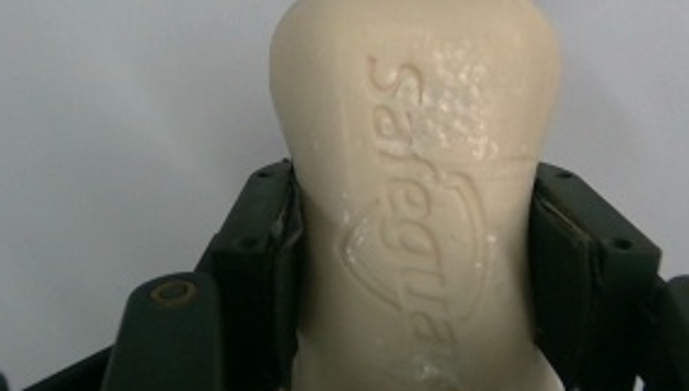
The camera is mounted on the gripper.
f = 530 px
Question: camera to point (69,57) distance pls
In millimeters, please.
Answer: ~181mm.

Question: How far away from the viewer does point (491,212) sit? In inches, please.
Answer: ~3.1in.

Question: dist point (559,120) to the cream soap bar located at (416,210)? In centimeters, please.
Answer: ~13.3cm.

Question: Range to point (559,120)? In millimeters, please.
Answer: ~189mm.

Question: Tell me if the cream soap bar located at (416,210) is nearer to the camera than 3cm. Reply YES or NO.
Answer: NO.

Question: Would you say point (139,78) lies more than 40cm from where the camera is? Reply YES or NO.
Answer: NO.

